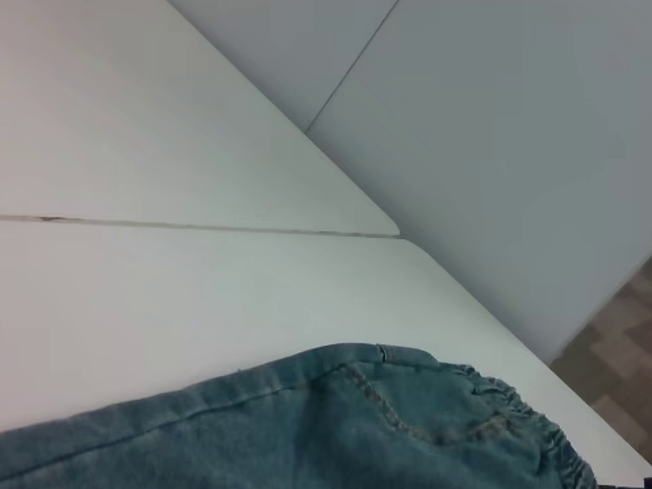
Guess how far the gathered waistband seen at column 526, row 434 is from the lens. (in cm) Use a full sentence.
The gathered waistband seen at column 526, row 434 is at a depth of 44.7 cm.
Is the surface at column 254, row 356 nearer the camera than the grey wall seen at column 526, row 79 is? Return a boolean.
true
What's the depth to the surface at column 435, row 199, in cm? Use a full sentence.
The camera is separated from the surface at column 435, row 199 by 88.6 cm.
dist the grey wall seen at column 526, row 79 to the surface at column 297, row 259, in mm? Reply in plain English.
Straight-line distance, the grey wall seen at column 526, row 79 to the surface at column 297, row 259: 362 mm.
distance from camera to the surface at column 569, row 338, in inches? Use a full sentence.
The camera is separated from the surface at column 569, row 338 by 32.2 in.
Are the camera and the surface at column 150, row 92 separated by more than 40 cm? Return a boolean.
true
